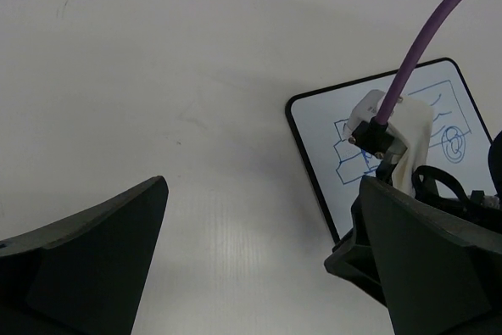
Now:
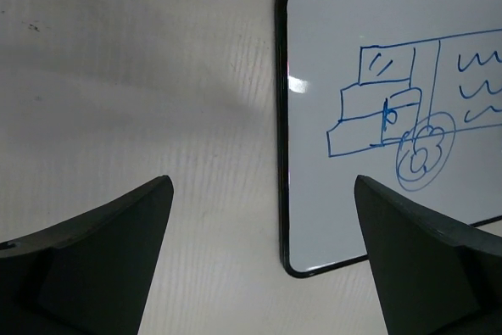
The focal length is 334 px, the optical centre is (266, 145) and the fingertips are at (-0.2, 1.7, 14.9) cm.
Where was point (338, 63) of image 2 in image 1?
[326, 132]
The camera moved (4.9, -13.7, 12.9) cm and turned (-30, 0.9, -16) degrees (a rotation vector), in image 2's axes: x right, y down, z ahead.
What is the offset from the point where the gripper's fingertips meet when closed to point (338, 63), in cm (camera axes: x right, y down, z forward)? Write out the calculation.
Match in image 1: (326, 132)
Lens distortion: small
Corrected for the turn = (326, 132) rotated by (30, -0.9, 16) degrees = (359, -41)
Parallax in y = -41 - 63 = -104 px
Pixels from centre = -41 - 145 = -186 px
Depth = (focal length · move down - pixels from centre · move ahead) / parallax = (334 · (-13.7) - (-186) · 12.9) / (-104) = (-4575.8 - (-2399.4)) / (-104) = -2176.4 / (-104) = 20.9 cm
Right of the camera = (x - centre x) · depth / focal length = (338 - 266) · 20.9 / 334 = 4.5 cm
Down from the camera = (y - centre y) · depth / focal length = (63 - 145) · 20.9 / 334 = -5.1 cm
Offset = (right, down, depth) - fingertips = (4.5, -5.1, 20.9) - (-0.2, 1.7, 14.9) = (4.7, -6.8, 6.0) cm
Is that point where the fingertips would close? no
